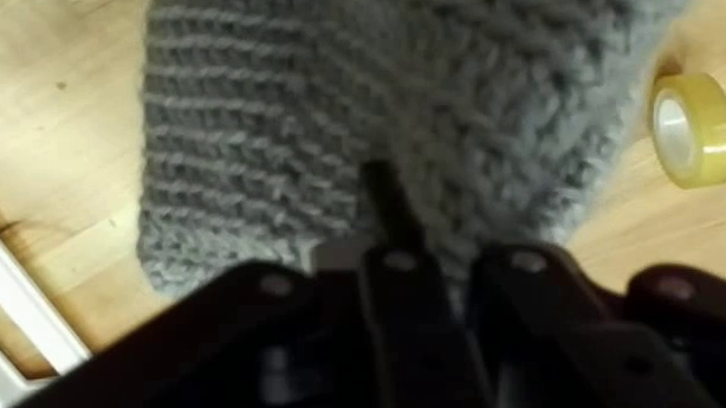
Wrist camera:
<question>Which sits in front relative to the camera, the surface at (328, 264) or the surface at (370, 334)?
Options: the surface at (328, 264) | the surface at (370, 334)</question>
<answer>the surface at (370, 334)</answer>
<question>Guess how far the surface at (512, 370) is from the lens.
Options: 3 cm | 6 cm | 12 cm | 26 cm</question>
<answer>12 cm</answer>
<question>Give the depth of the surface at (532, 243) relative to the camera.
Options: 31 cm | 9 cm | 21 cm | 14 cm</question>
<answer>14 cm</answer>
<question>Is the surface at (559, 110) more remote from the camera than the surface at (655, 141)?
Options: No | Yes</question>
<answer>No</answer>
<question>Find the distance between the surface at (532, 243) and the surface at (370, 334).
Options: 4 cm | 6 cm | 3 cm | 10 cm</question>
<answer>4 cm</answer>
